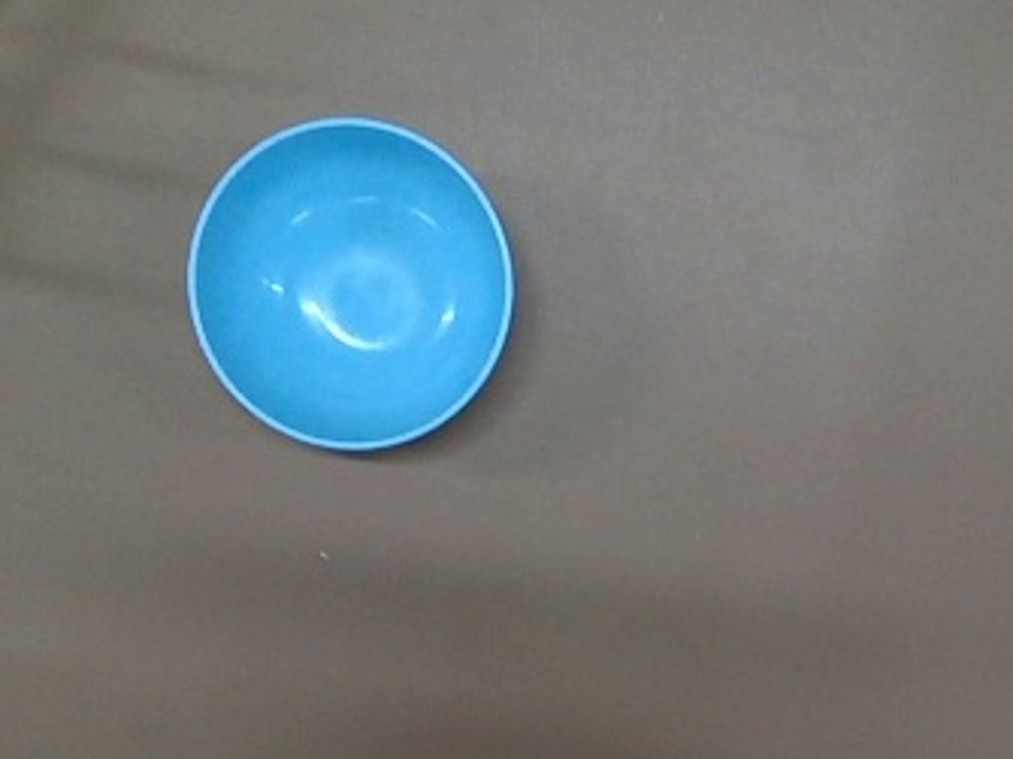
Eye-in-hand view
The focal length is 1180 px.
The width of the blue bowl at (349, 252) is 134 millimetres.
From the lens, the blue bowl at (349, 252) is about 518 millimetres away.
